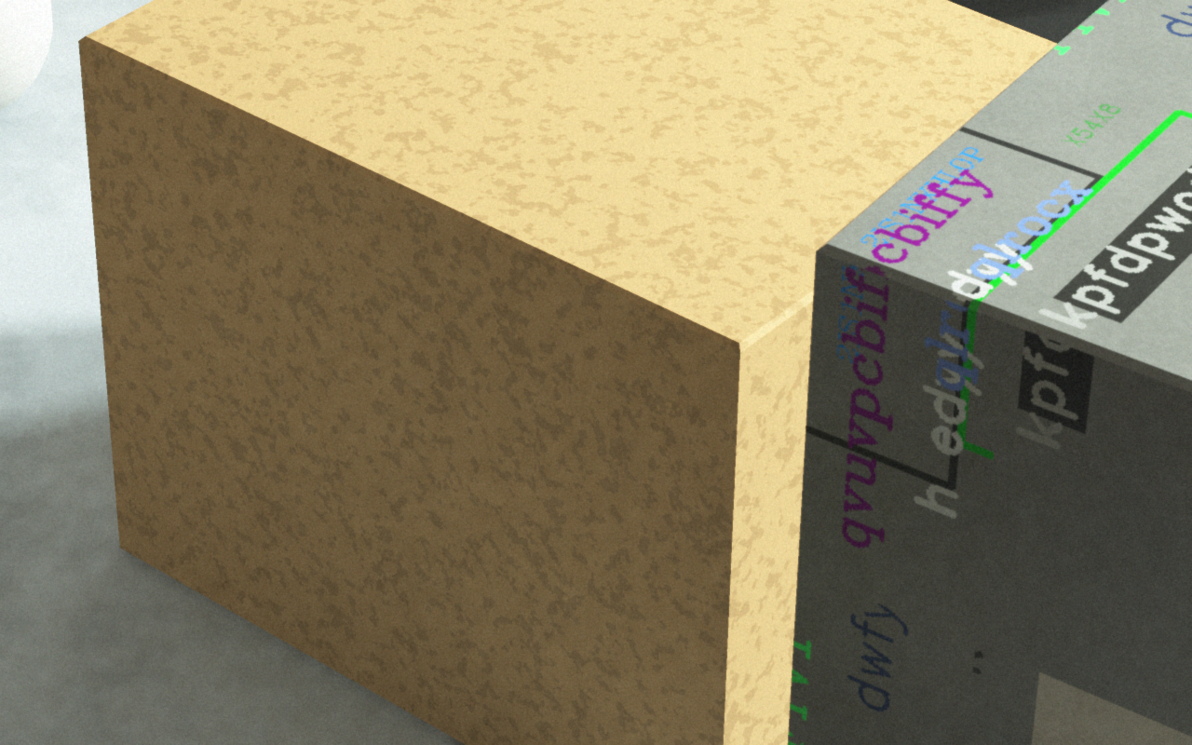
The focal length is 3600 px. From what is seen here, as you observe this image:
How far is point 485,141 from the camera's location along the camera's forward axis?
0.517 metres

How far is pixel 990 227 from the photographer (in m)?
0.366

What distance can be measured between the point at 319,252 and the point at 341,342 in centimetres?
1.5

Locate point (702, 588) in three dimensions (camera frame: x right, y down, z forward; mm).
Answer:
(15, 30, 503)

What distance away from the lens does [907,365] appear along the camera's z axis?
1.193 feet

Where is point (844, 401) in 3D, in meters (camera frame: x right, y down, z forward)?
(0.026, 0.003, 0.371)

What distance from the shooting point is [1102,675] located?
36.9 cm

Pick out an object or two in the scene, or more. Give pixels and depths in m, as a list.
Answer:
- box (498, 328): 0.507 m

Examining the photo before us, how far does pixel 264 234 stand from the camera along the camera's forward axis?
20.95 inches

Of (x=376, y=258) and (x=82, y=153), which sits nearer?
(x=376, y=258)

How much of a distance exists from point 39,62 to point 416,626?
0.194m

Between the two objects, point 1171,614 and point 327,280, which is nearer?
point 1171,614

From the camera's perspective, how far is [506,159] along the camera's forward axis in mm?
513

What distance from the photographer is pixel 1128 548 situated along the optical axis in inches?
14.11

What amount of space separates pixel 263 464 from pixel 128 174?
0.050m

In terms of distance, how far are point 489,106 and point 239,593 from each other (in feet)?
0.333

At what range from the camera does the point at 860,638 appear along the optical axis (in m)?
0.387

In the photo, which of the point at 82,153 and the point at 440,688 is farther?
the point at 82,153
